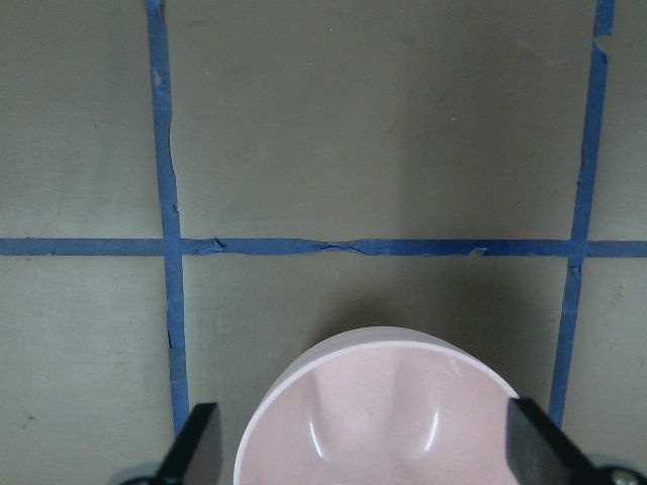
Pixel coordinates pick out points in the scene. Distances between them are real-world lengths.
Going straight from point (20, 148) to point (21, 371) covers 5.2 inches.
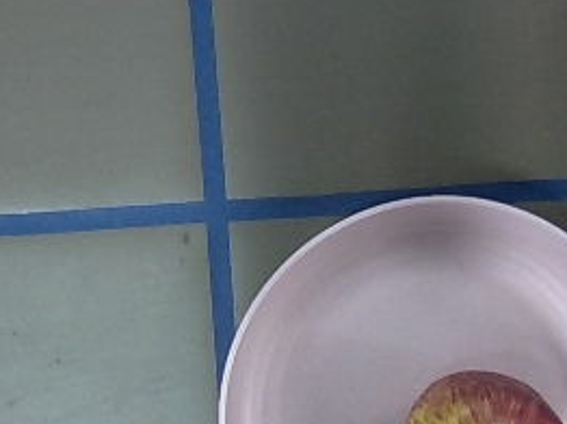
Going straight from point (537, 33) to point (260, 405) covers 8.4 inches.
